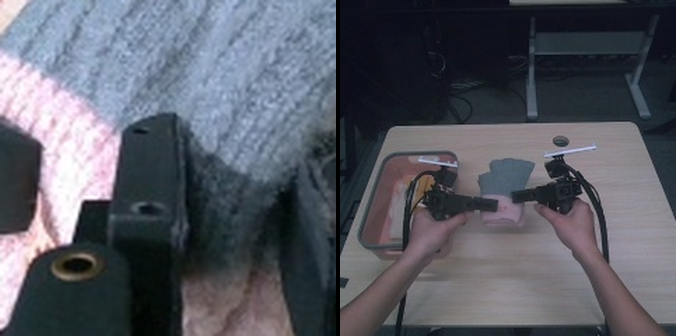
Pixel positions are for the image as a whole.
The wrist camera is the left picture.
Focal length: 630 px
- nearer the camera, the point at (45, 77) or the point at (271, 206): the point at (271, 206)
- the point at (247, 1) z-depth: 9.8 cm
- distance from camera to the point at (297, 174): 9.0 cm
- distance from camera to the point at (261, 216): 9.3 cm
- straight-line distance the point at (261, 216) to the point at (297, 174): 0.8 cm
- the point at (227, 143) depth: 9.4 cm
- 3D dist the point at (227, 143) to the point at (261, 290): 2.3 cm
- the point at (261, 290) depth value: 9.7 cm
